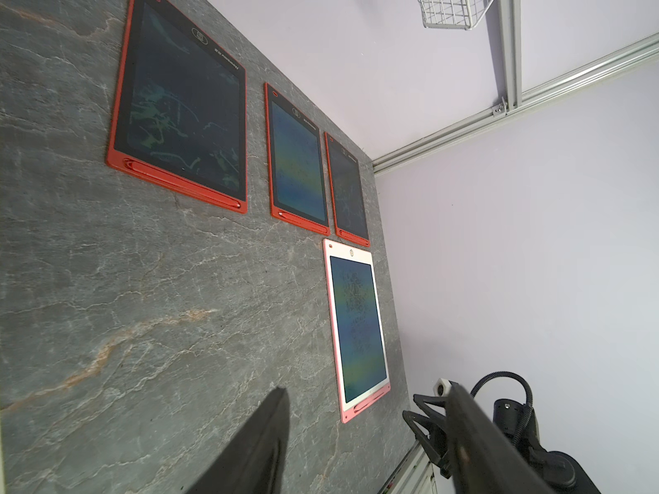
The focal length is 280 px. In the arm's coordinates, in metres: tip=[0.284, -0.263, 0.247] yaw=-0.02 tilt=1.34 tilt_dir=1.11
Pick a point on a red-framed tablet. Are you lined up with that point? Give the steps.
Red-framed tablet: at (179, 116)
Spot straight below the gripper: (66, 428)
Offset right in the image ≈ -0.038 m (measured parallel to the ground, though from here the point appears right of the landing spot)
Offset up in the image ≈ 0.274 m
Image right, in the arm's axes = (cos(yaw), sin(yaw)) = (cos(-0.02), sin(-0.02)) = (1.000, -0.020)
Image up, in the arm's axes = (-sin(yaw), cos(yaw)) = (0.020, 1.000)
Move = offset right × image right + offset up × image up = -0.038 × (1.000, -0.020) + 0.274 × (0.020, 1.000) = (-0.033, 0.275) m
New position = tip + move = (0.284, -0.263) + (-0.033, 0.275) = (0.251, 0.012) m
Length of the move = √((-0.033)² + 0.275²) = 0.277 m
Lined up (within 0.02 m)? 0.277 ≥ 0.02, so no
